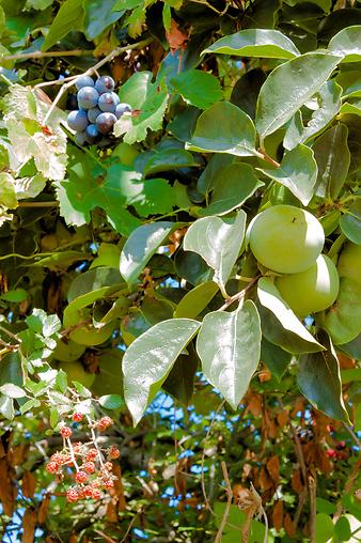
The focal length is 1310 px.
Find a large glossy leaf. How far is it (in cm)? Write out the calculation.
Position in the image: (231, 350)
Edges: (233, 408), (238, 307)
Size in the image = sqrt((238 - 233)**2 + (408 - 307)**2) = 101 px
Physical size ~ 8.4 cm
Distance = focal length * physical size / size in the image = 1310 * 8.4 / 101 = 109.0 cm
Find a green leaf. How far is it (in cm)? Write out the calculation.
Position in the image: (153, 361)
Edges: (127, 405), (179, 319)
Size in the image = sqrt((179 - 127)**2 + (405 - 319)**2) = 100 px
Physical size ~ 8.5 cm
Distance = focal length * physical size / size in the image = 1310 * 8.5 / 100 = 111.3 cm
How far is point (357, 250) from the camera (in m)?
1.188
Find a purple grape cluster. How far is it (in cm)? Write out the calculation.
Position in the image: (95, 109)
Edges: (83, 144), (105, 76)
Size in the image = sqrt((105 - 83)**2 + (144 - 76)**2) = 71 px
Physical size ~ 7.8 cm
Distance = focal length * physical size / size in the image = 1310 * 7.8 / 71 = 143.9 cm
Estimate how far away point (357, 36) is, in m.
1.210
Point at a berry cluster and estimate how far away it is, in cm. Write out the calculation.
Position in the image: (84, 462)
Edges: (82, 415), (83, 498)
Size in the image = sqrt((83 - 82)**2 + (498 - 415)**2) = 83 px
Physical size ~ 7.8 cm
Distance = focal length * physical size / size in the image = 1310 * 7.8 / 83 = 123.1 cm
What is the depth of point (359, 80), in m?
1.221
